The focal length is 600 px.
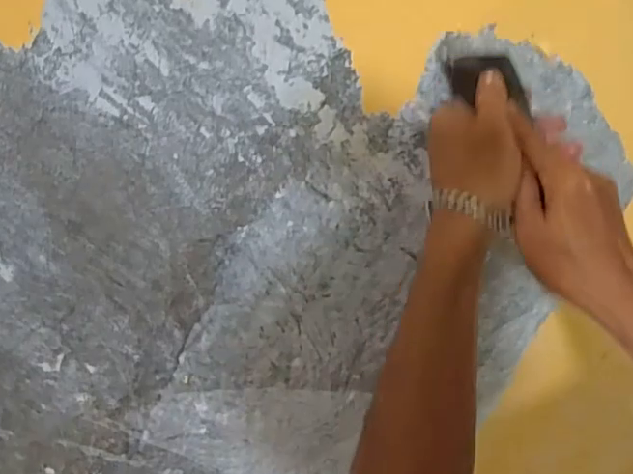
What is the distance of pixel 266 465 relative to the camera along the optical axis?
527mm

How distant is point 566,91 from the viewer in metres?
0.511

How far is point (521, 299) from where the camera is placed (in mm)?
624

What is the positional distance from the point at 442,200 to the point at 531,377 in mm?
464

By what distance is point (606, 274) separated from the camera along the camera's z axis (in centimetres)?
33.3

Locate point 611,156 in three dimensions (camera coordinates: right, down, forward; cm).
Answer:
(31.8, -8.6, 58.5)

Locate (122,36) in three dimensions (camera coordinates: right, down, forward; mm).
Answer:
(-118, -108, 318)

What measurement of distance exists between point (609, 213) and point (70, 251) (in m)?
0.347

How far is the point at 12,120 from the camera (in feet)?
1.009

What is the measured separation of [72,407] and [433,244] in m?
0.291

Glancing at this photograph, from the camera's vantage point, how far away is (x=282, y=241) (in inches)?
17.10

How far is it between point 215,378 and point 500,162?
10.67 inches

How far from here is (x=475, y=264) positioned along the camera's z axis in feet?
1.239

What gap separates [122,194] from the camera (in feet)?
1.178

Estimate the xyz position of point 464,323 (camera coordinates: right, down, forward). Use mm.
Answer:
(93, 57, 373)

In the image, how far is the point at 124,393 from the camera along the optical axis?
420 mm
